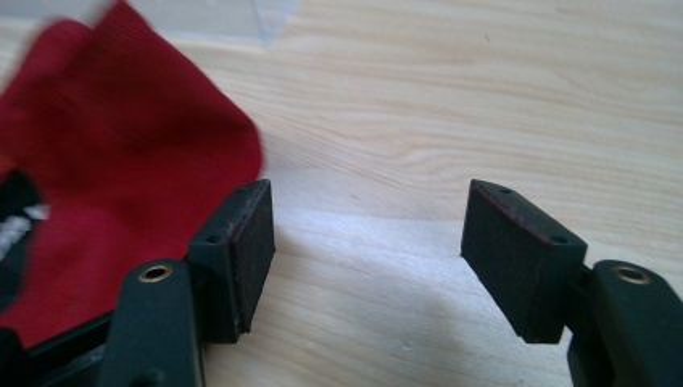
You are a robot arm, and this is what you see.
<question>How far is it from the spot at <302, 268> over to the cap seen at <121, 160>?</question>
<answer>10 centimeters or so.</answer>
<question>How far would I have to move to get from the spot at <392, 365> to the spot at <132, 86> in a straight line?</question>
<answer>Approximately 14 centimeters.</answer>
<question>Give the depth of the cap seen at <121, 160> relative to the camera.</question>
<answer>About 16 centimeters.</answer>
<question>What is the Euclidean distance between the spot at <63, 313> and the spot at <52, 158>?</question>
<answer>~8 centimeters</answer>
<question>At what distance from the camera does the spot at <132, 86> appear?</question>
<answer>Close to 14 centimeters.</answer>
<question>In this picture, how far from the camera is the spot at <392, 365>?</question>
<answer>The spot at <392, 365> sits about 12 centimeters away.</answer>
